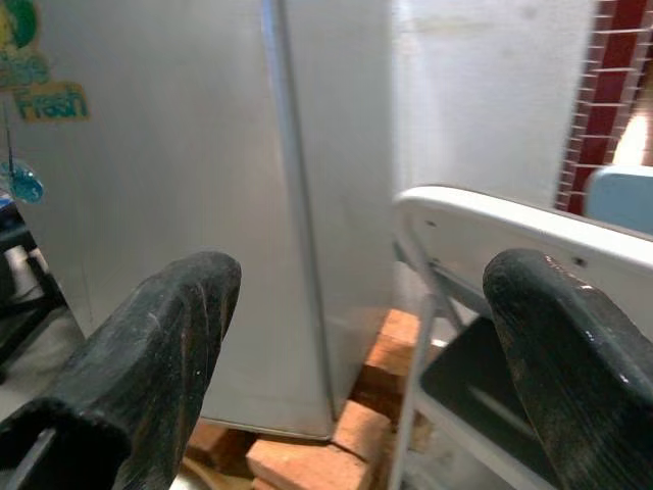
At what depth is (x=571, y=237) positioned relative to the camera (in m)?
0.285

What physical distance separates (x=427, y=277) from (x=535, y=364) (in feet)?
1.332

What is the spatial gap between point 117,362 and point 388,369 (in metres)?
0.834

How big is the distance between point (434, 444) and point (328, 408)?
1.053 feet

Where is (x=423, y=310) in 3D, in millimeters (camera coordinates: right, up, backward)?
(134, -92, -543)

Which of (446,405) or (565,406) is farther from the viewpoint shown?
(446,405)

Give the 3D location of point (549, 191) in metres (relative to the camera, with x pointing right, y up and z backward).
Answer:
(0.393, 0.087, -0.705)

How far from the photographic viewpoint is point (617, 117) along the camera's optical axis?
585 mm

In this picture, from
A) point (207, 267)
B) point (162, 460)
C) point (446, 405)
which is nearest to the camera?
point (162, 460)

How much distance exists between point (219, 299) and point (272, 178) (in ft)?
1.252

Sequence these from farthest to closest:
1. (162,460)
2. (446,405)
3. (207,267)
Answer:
(446,405), (207,267), (162,460)

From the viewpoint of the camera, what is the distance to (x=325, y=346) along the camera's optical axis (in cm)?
63.5

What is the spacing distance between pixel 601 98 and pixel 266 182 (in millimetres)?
504

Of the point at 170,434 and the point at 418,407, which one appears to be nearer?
the point at 170,434

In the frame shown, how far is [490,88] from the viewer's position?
0.677m

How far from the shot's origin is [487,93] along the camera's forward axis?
0.684 meters

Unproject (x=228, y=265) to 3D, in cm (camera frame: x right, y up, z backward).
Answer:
(-2.2, -0.6, -9.4)

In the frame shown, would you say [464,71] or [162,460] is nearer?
[162,460]

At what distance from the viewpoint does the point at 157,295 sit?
0.070m

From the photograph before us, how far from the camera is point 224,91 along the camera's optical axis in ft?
1.368

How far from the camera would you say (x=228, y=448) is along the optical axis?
877 mm

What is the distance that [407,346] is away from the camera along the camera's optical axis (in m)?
0.878

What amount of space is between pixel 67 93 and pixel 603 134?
73.1cm
